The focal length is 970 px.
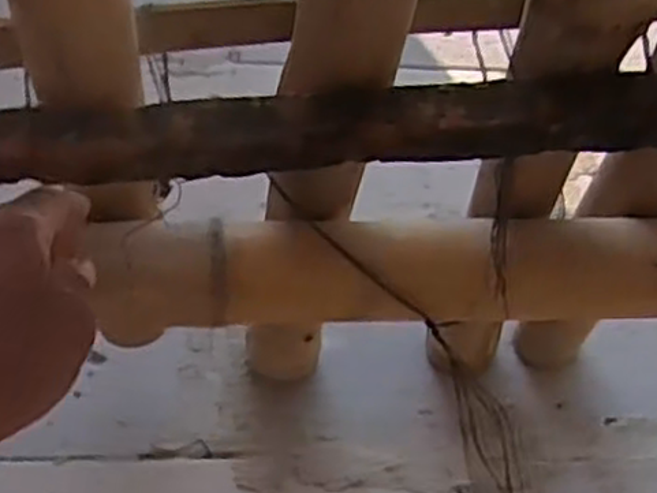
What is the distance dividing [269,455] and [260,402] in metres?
0.04

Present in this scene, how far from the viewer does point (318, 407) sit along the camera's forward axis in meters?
0.80

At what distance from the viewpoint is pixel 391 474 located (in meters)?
0.77

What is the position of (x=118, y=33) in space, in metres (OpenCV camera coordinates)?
(-0.099, -0.100, 0.453)

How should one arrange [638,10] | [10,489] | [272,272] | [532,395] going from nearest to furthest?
1. [638,10]
2. [272,272]
3. [10,489]
4. [532,395]

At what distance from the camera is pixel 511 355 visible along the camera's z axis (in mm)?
829

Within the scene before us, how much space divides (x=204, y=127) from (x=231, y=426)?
38.9cm

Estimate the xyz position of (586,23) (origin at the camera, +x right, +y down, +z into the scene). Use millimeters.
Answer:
(116, -100, 431)

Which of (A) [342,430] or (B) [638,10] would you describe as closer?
(B) [638,10]

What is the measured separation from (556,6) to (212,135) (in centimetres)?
17.0

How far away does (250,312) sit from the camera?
549mm

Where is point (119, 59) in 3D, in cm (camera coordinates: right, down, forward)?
(-10.1, -9.0, 46.5)

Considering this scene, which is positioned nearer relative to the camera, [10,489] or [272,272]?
[272,272]

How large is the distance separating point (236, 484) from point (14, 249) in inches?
17.74

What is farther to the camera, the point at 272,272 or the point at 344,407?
the point at 344,407

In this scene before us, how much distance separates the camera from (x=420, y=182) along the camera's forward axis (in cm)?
91.6

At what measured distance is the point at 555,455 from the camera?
788 mm

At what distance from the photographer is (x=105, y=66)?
1.495ft

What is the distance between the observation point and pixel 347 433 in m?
0.79

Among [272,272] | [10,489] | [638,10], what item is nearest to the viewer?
[638,10]

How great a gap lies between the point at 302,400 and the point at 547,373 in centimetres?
20.9

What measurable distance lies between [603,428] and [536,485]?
0.08 metres

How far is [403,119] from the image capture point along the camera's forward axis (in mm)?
458
